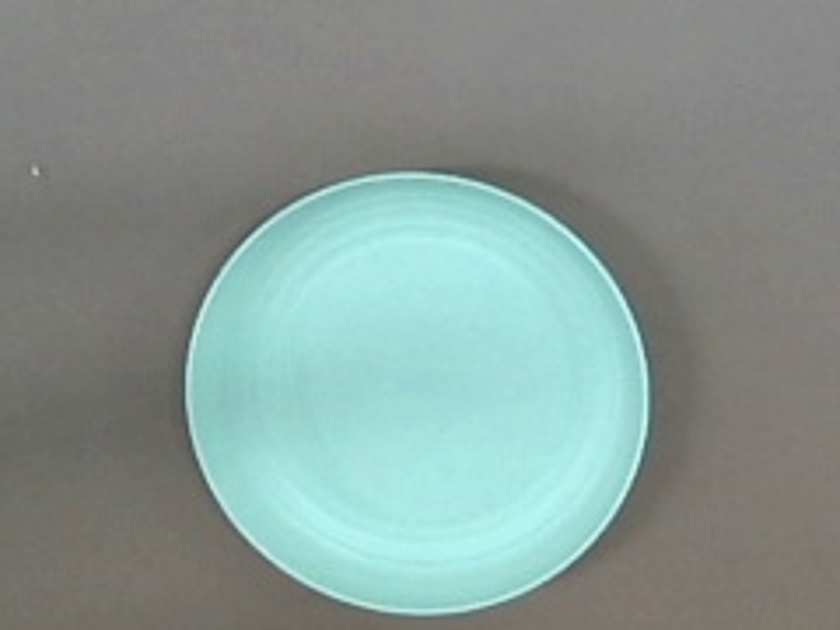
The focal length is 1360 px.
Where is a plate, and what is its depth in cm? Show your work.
Position in the image: (418, 362)
Edges: (187, 393), (645, 393)
Size in the image = 645 − 187 = 458 px
Real size ≈ 22.2 cm
Distance = focal length × real size ÷ size in the image = 1360 × 22.2 ÷ 458 = 65.9 cm
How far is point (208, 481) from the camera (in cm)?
65.6
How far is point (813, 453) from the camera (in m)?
0.68
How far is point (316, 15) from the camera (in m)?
0.65
